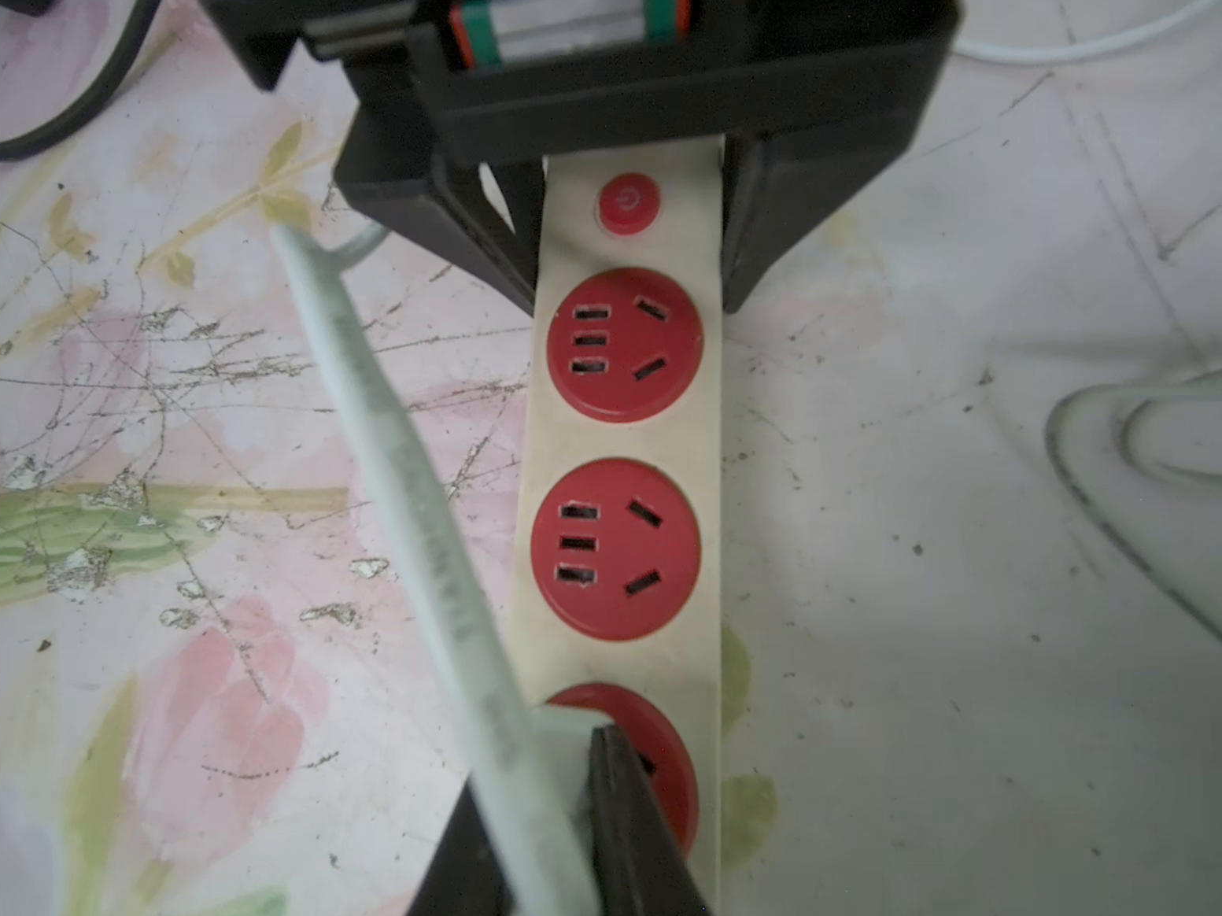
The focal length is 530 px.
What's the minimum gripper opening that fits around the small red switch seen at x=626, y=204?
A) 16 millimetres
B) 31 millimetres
A

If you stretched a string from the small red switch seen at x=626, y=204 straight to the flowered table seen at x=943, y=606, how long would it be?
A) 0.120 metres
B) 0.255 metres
A

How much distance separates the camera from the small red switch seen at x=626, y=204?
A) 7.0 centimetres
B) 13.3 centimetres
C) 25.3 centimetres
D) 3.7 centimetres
B

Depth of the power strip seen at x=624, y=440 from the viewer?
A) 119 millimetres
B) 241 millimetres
A

